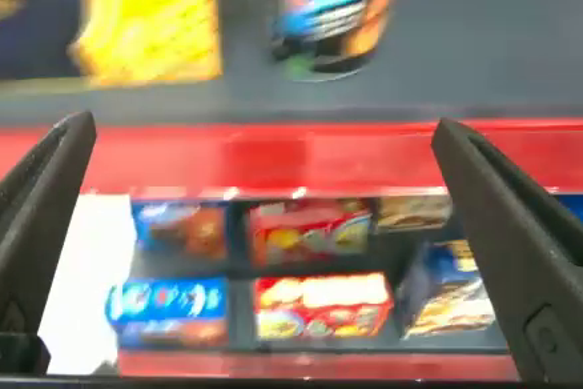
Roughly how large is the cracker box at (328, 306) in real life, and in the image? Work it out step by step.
Physical size ~ 14.4 cm
Endpoints: (256, 309), (392, 304)
Size in the image = sqrt((392 - 256)**2 + (309 - 304)**2) = 136 px
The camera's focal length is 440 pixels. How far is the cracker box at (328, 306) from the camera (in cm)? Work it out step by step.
Distance = focal length * physical size / size in the image = 440 * 14.4 / 136 = 46.6 cm
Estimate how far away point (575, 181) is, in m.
0.229
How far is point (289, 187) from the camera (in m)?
0.239
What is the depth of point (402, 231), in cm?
58.1
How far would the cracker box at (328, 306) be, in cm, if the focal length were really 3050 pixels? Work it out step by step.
Distance = focal length * physical size / size in the image = 3050 * 14.4 / 136 = 322.9 cm
